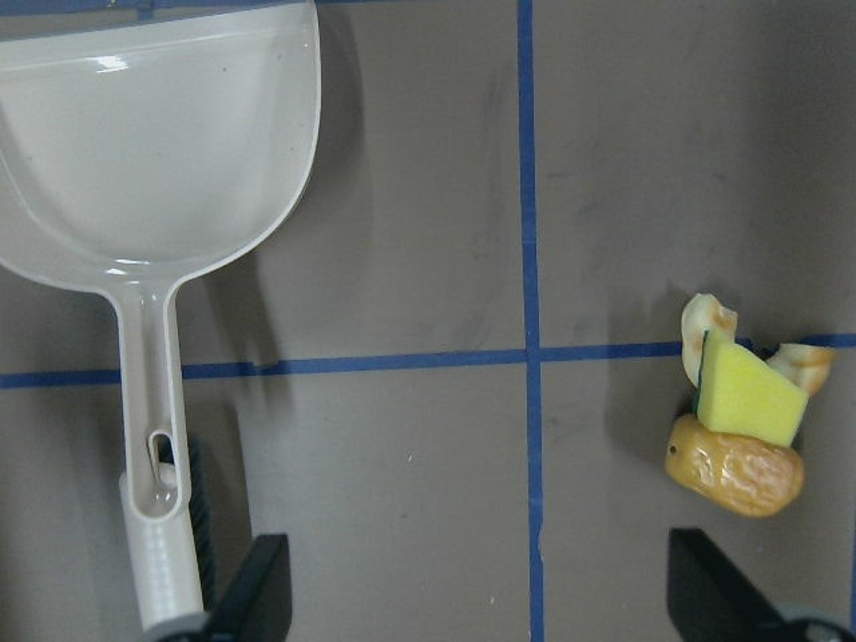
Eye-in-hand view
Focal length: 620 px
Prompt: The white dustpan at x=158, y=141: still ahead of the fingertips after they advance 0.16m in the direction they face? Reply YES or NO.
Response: YES

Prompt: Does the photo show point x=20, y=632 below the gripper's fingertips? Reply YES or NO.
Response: YES

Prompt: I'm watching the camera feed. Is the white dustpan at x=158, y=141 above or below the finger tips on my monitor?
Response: above

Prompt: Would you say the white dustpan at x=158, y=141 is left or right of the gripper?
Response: left

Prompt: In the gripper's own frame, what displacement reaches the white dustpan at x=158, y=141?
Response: 0.189m left, 0.149m up and 0.252m forward

